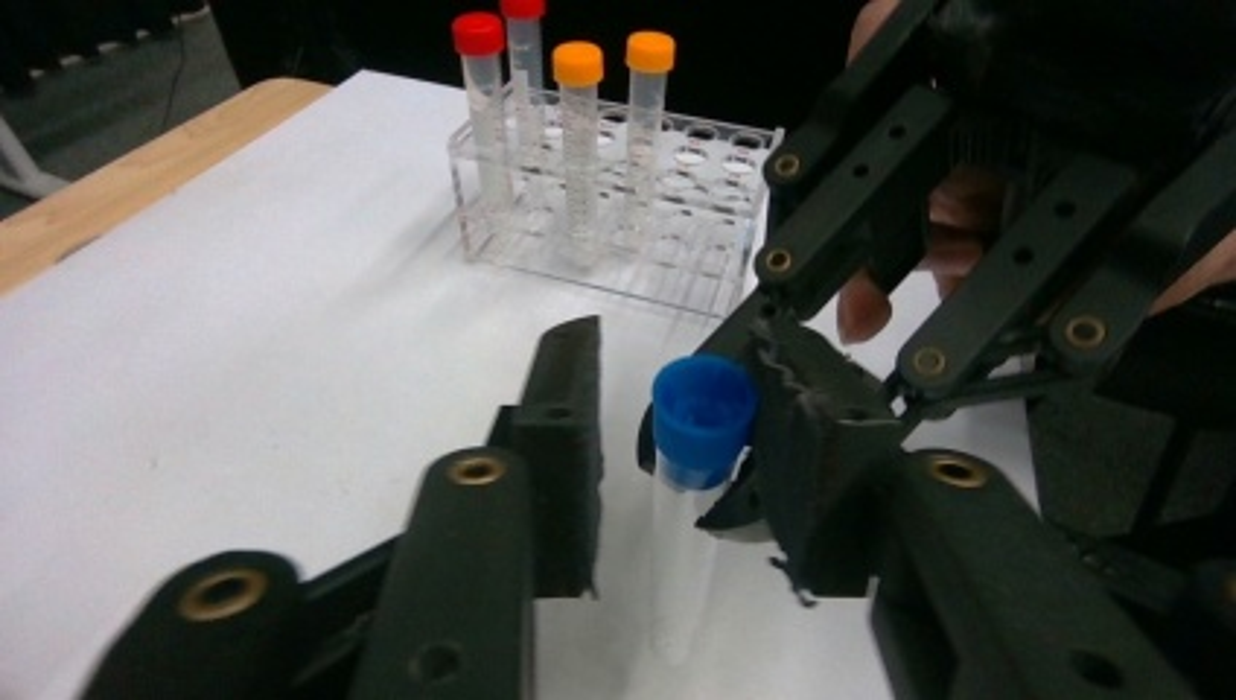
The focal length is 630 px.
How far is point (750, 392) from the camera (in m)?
0.100
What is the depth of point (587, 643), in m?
0.217
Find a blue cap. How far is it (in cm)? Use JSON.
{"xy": [701, 386], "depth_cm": 10.2}
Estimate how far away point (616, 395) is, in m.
0.295
